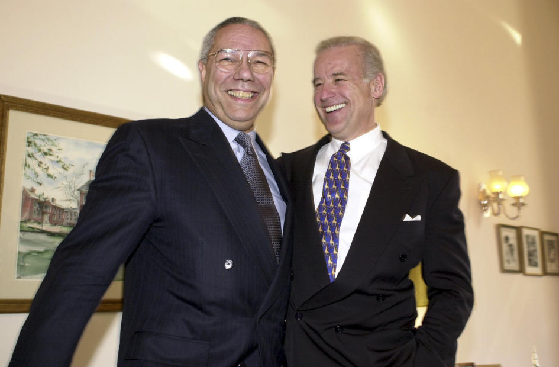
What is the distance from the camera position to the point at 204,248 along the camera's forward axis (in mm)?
1502

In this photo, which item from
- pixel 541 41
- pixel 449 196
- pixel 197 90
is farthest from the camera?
pixel 541 41

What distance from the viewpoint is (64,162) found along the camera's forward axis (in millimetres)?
2513

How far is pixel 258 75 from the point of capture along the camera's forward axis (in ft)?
6.67

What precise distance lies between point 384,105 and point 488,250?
1.80 meters

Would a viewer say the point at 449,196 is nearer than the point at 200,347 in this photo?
No

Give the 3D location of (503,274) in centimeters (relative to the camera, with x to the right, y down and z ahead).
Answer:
(214, 87, 516)

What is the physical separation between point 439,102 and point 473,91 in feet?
2.31

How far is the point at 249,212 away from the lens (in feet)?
5.26

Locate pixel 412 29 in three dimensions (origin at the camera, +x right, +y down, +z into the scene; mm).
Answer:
(1207, -1393, 4908)

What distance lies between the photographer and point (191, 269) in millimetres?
1480

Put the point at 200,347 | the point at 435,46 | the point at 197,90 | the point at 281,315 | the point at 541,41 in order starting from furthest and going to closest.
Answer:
the point at 541,41 → the point at 435,46 → the point at 197,90 → the point at 281,315 → the point at 200,347

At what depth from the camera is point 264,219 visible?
170cm

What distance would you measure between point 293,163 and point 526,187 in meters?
3.73

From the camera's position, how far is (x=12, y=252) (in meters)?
2.32

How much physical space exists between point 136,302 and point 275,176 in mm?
736

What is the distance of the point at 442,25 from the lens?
17.3 ft

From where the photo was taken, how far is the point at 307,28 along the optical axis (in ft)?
12.7

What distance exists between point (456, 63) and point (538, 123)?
1675mm

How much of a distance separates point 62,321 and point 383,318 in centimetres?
115

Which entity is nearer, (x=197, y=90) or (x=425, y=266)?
(x=425, y=266)

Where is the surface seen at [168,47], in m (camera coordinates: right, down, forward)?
(-0.62, -0.76, 3.01)

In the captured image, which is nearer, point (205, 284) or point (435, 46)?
point (205, 284)
